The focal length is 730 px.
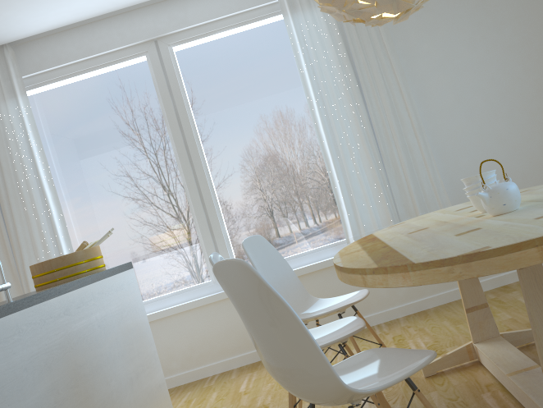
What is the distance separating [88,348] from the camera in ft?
10.7

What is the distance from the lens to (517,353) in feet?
10.3

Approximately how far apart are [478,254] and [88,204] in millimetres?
4020

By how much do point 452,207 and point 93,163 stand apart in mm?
2797

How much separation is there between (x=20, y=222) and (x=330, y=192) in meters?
2.22

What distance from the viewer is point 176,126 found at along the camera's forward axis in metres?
5.37

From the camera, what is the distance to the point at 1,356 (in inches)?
97.7

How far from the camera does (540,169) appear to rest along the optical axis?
5.14 meters

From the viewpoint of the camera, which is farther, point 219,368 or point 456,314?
point 219,368

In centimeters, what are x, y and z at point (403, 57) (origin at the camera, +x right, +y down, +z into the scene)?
(97, -107, 520)

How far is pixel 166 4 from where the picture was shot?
5.31 m

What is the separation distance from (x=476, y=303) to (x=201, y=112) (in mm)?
2684

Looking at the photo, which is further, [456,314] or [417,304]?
[417,304]

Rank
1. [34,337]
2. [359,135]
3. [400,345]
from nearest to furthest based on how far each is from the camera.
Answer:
[34,337]
[400,345]
[359,135]

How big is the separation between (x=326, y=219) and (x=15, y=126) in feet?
7.69

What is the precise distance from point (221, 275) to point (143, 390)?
79.9 inches

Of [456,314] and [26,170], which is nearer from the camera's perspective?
[456,314]

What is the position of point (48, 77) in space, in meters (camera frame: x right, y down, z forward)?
(-1.65, -0.94, 5.43)

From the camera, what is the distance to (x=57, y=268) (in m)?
3.88

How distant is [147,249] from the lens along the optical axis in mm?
5427

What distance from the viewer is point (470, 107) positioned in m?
5.17

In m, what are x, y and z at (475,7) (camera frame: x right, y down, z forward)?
(1.49, -1.43, 5.16)

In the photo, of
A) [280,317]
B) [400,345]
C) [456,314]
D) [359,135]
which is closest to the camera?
[280,317]
